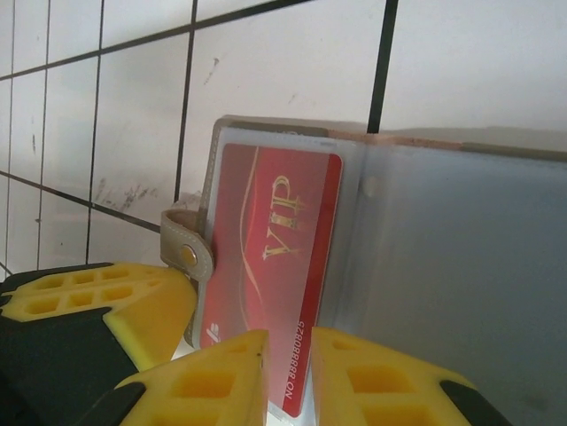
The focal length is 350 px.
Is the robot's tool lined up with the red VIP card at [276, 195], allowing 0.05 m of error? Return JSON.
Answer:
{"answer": true}
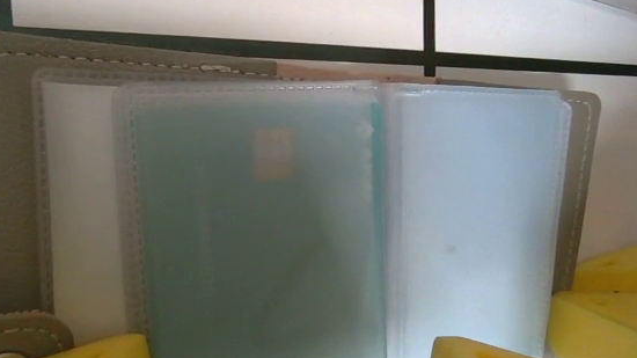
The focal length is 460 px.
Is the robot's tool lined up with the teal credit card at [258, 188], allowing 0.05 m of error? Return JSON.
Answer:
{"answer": true}
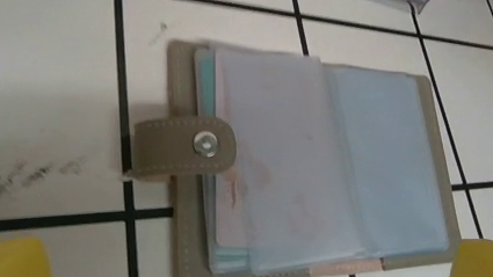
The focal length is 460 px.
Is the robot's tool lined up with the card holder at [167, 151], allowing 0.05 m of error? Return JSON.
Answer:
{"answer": true}
